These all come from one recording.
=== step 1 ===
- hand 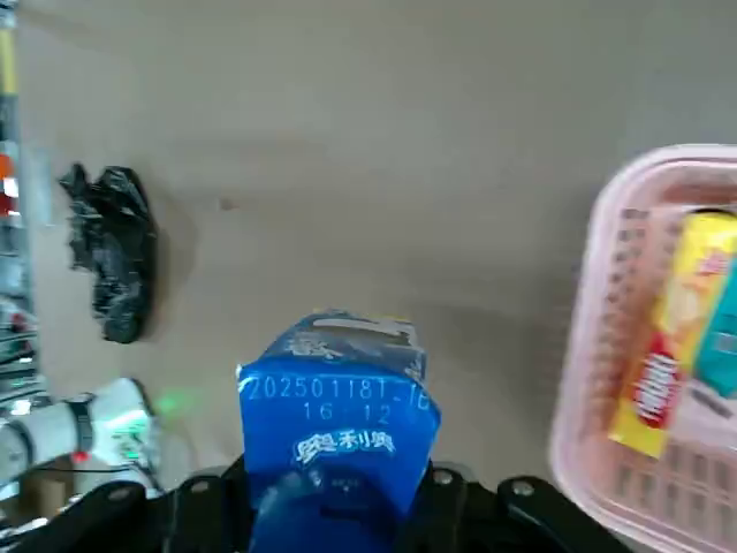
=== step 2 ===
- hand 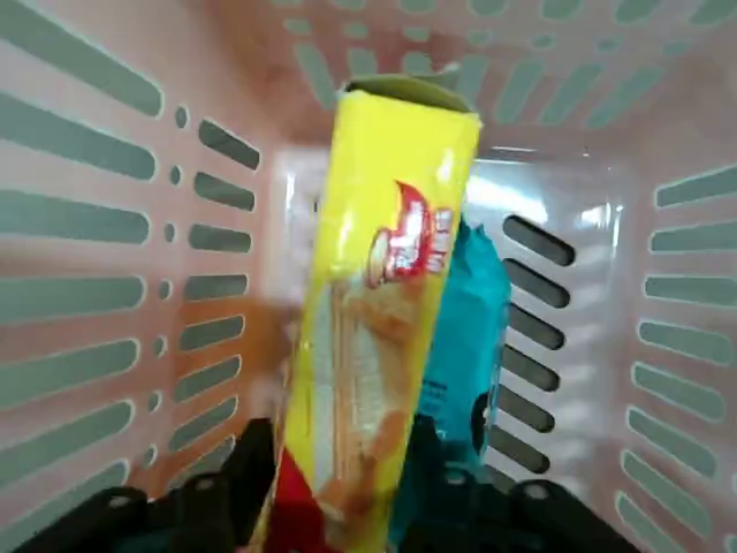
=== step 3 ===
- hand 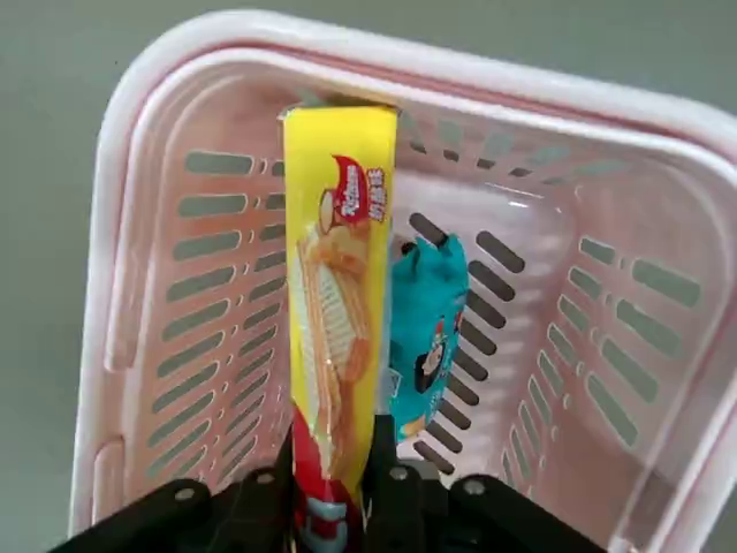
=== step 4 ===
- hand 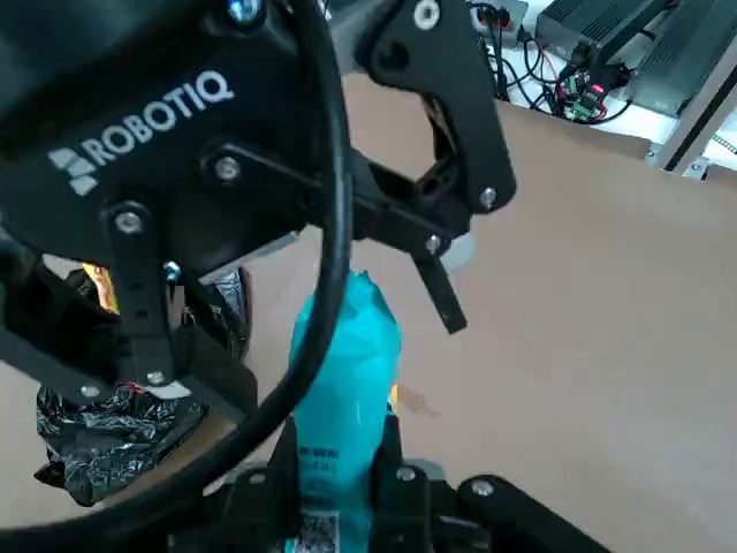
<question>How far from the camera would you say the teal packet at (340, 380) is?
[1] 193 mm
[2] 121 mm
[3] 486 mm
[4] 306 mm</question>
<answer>[2]</answer>
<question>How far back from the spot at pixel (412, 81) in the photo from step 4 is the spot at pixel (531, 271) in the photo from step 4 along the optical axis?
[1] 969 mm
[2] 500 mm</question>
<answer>[2]</answer>
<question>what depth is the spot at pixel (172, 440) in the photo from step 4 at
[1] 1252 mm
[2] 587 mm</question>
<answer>[2]</answer>
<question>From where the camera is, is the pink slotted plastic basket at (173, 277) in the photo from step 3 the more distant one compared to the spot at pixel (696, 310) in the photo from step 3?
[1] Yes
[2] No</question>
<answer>[1]</answer>
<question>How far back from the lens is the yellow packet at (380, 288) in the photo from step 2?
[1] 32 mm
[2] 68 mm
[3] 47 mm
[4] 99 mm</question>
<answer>[4]</answer>
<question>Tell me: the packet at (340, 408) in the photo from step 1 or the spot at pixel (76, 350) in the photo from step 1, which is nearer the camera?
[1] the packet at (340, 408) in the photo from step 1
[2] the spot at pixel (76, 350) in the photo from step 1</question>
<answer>[1]</answer>
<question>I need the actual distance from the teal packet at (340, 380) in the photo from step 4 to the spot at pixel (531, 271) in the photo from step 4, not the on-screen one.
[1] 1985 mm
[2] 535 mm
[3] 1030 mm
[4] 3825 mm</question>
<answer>[2]</answer>
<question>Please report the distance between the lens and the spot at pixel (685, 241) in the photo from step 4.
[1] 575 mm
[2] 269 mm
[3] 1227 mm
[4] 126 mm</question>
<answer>[1]</answer>
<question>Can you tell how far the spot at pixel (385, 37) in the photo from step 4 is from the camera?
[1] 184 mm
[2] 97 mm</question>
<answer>[2]</answer>
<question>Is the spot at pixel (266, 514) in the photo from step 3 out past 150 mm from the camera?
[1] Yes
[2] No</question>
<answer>[2]</answer>
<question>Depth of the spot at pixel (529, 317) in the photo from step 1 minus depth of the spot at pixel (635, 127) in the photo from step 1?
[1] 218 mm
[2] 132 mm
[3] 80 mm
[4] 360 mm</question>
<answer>[3]</answer>
